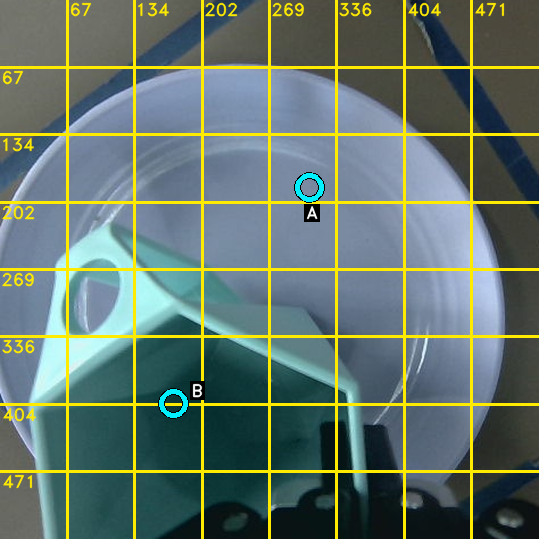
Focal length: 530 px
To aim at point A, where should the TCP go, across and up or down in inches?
0.5 in left, 3.3 in up.
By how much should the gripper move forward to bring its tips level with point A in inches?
2.9 in.
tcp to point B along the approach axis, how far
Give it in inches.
2.2 in.
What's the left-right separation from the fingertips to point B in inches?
2.7 in left.
